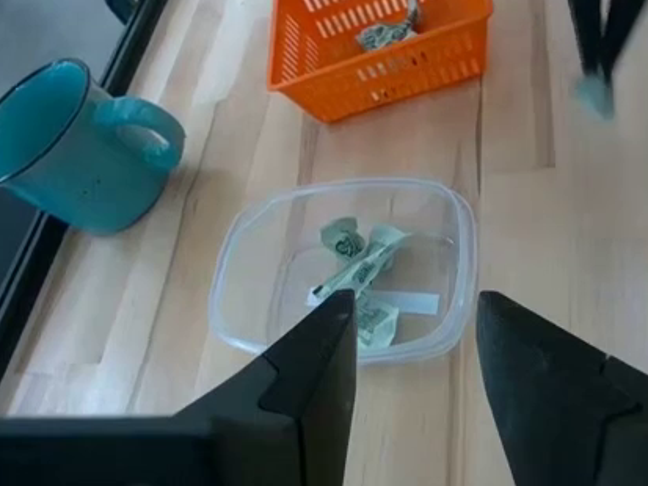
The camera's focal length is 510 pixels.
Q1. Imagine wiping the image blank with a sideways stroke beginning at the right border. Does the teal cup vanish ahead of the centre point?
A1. no

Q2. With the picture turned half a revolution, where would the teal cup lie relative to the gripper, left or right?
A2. right

